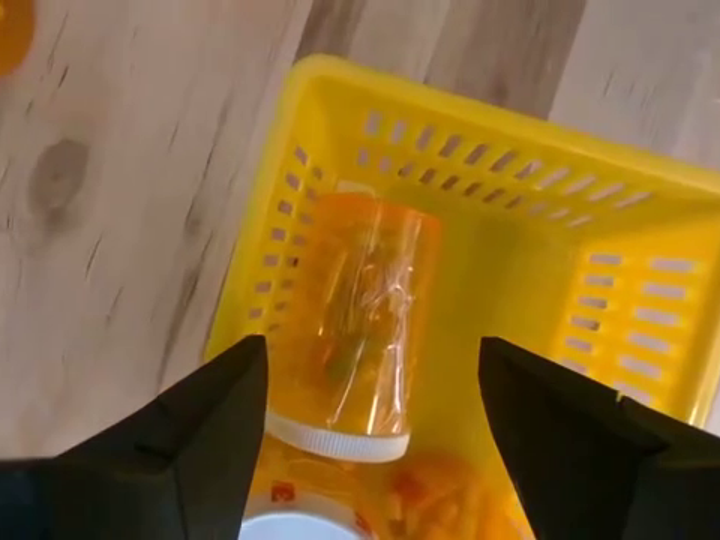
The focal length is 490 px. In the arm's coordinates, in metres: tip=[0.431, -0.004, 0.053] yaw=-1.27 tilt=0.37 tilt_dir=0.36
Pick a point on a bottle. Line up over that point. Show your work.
Bottle: at (362, 333)
Going straight down, the gripper lands at: (375, 341)
Offset right in the picture ≈ -0.004 m
Offset up in the picture ≈ 0.002 m
Picture right, in the arm's axes = (cos(yaw), sin(yaw)) = (cos(-1.27), sin(-1.27)) = (0.296, -0.955)
Picture up, in the arm's axes = (-sin(yaw), cos(yaw)) = (0.955, 0.296)
Move = offset right * picture right + offset up * picture up = -0.004 * (0.296, -0.955) + 0.002 * (0.955, 0.296) = (0.001, 0.004) m
New position = tip + move = (0.431, -0.004) + (0.001, 0.004) = (0.432, 0.000) m
Distance to move = sqrt(0.001^2 + 0.004^2) = 0.004 m
Lined up already (within 0.02 m)? 0.004 < 0.02, so yes
